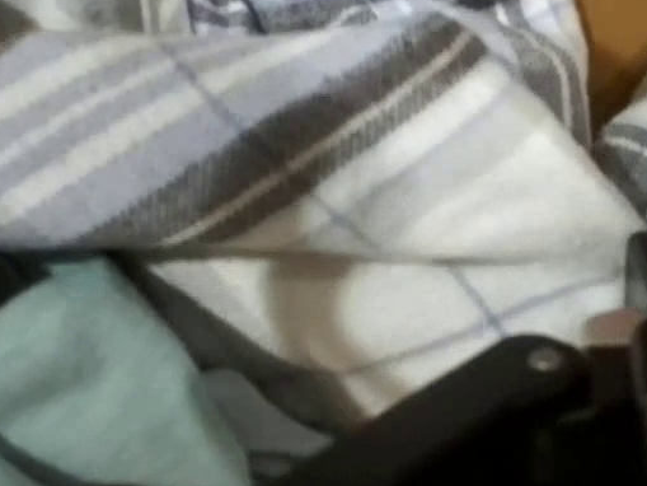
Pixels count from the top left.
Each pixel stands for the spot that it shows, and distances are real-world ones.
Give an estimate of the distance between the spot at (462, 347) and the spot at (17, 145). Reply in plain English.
The segment joining the spot at (462, 347) and the spot at (17, 145) has a length of 7.5 centimeters.

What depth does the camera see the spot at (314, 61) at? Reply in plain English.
The spot at (314, 61) appears at a camera distance of 15.1 centimeters.

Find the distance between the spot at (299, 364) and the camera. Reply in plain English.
The estimated depth of the spot at (299, 364) from the camera is 16.0 centimeters.

